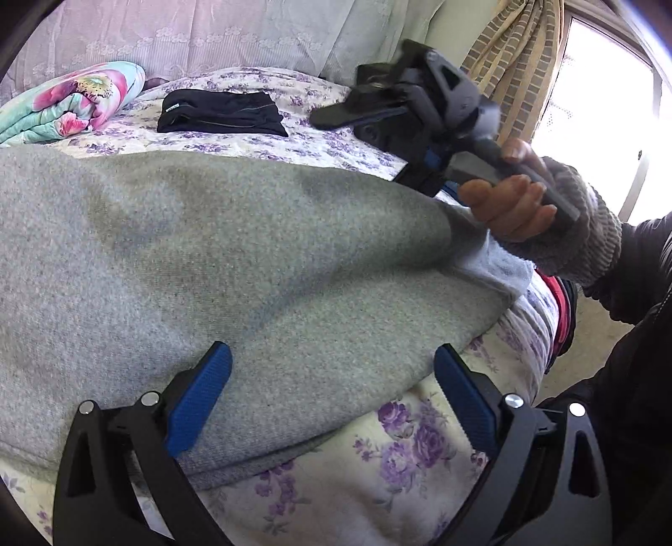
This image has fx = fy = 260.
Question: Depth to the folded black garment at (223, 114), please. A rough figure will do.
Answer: The camera sees the folded black garment at (223, 114) at a depth of 376 mm.

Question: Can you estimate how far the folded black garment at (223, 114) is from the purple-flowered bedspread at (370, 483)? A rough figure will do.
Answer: The actual distance between the purple-flowered bedspread at (370, 483) and the folded black garment at (223, 114) is close to 530 mm.

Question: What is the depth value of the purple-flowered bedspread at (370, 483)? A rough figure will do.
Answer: In this image, the depth of the purple-flowered bedspread at (370, 483) is roughly 82 mm.

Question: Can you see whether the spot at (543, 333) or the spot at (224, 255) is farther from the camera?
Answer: Given the spot at (543, 333) and the spot at (224, 255), the farther one from the lens is the spot at (543, 333).

